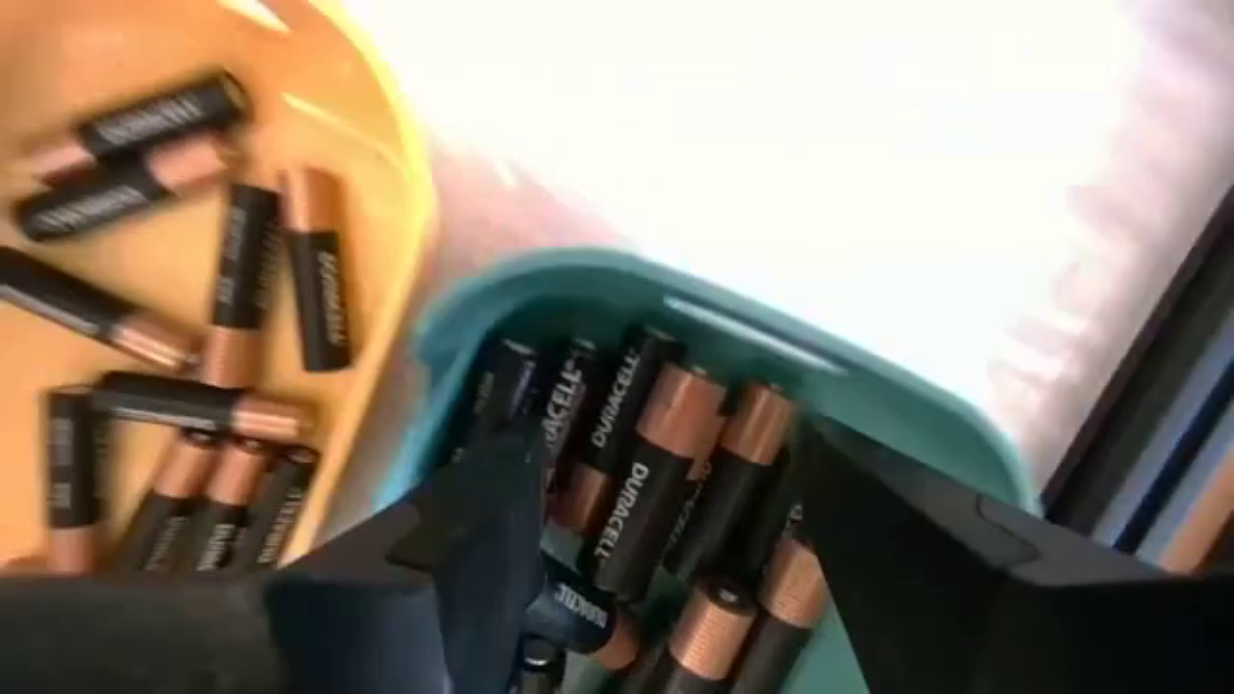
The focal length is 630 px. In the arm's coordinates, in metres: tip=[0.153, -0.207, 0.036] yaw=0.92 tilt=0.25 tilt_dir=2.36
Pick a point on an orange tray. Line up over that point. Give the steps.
Orange tray: pixel (170, 268)
Where the gripper would land: (663, 428)
Gap right in the image ≈ -0.105 m
Gap up in the image ≈ 0.032 m
Image right, in the arm's axes = (cos(yaw), sin(yaw)) = (cos(0.92), sin(0.92)) = (0.606, 0.796)
Image up, in the arm's axes = (-sin(yaw), cos(yaw)) = (-0.796, 0.606)
Move = gap right × image right + gap up × image up = -0.105 × (0.606, 0.796) + 0.032 × (-0.796, 0.606) = (-0.089, -0.064) m
New position = tip + move = (0.153, -0.207) + (-0.089, -0.064) = (0.064, -0.271) m
Length of the move = √((-0.089)² + (-0.064)²) = 0.110 m
Lined up already (within 0.02 m)? 0.110 ≥ 0.02, so no
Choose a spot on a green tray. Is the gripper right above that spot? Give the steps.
Green tray: pixel (656, 463)
Where the gripper would land: (663, 428)
Gap right in the image ≈ -0.001 m
Gap up in the image ≈ -0.007 m
Image right, in the arm's axes = (cos(yaw), sin(yaw)) = (cos(0.92), sin(0.92)) = (0.606, 0.796)
Image up, in the arm's axes = (-sin(yaw), cos(yaw)) = (-0.796, 0.606)
Move = gap right × image right + gap up × image up = -0.001 × (0.606, 0.796) + (-0.007) × (-0.796, 0.606) = (0.005, -0.005) m
New position = tip + move = (0.153, -0.207) + (0.005, -0.005) = (0.158, -0.212) m
Length of the move = √(0.005² + (-0.005)²) = 0.007 m
Lined up (within 0.02 m)? 0.007 < 0.02, so yes
